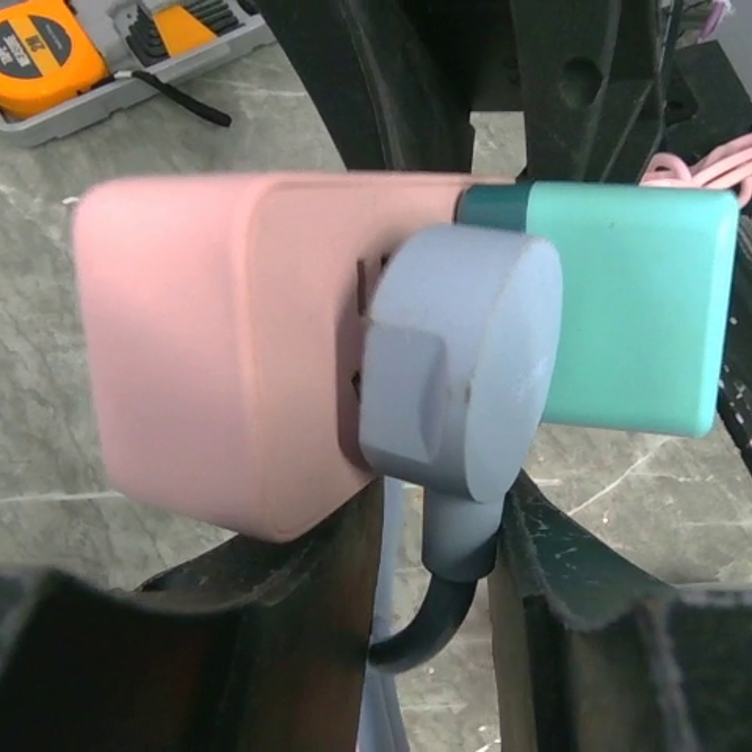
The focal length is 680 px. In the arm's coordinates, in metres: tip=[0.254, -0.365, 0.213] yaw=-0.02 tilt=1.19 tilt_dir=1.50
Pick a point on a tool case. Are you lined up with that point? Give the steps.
Tool case: at (179, 69)
Where the gripper would land if it went straight down: (434, 459)
Gap right in the picture ~ -0.128 m
Gap up in the picture ~ 0.235 m
Picture right, in the arm's axes = (cos(yaw), sin(yaw)) = (cos(-0.02), sin(-0.02)) = (1.000, -0.020)
Picture up, in the arm's axes = (-sin(yaw), cos(yaw)) = (0.020, 1.000)
Move = gap right * picture right + gap up * picture up = -0.128 * (1.000, -0.020) + 0.235 * (0.020, 1.000) = (-0.123, 0.238) m
New position = tip + move = (0.254, -0.365) + (-0.123, 0.238) = (0.131, -0.127) m
Length of the move = sqrt((-0.123)**2 + 0.238**2) = 0.268 m
Lined up (within 0.02 m)? 0.268 >= 0.02, so no
